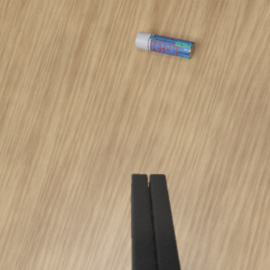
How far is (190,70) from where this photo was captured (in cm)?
28.2

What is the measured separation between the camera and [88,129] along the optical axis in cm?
30.6

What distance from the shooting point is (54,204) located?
1.010 feet

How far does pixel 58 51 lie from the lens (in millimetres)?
330

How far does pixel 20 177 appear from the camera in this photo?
0.325 metres

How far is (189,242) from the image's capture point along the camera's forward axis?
263 millimetres

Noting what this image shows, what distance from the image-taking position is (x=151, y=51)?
0.296 m

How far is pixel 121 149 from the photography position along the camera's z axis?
0.293 meters

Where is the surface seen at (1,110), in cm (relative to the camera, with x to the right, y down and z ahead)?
(-14.1, -2.6, 34.5)

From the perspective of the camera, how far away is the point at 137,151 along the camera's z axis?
0.288 metres
